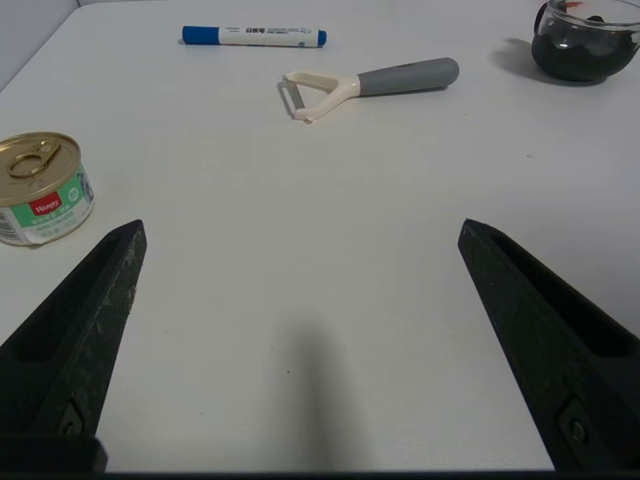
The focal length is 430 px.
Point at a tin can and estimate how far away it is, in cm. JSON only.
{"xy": [24, 187], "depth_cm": 27.6}
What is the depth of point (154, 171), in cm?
35.4
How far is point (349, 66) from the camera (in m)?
0.47
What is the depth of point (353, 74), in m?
0.45
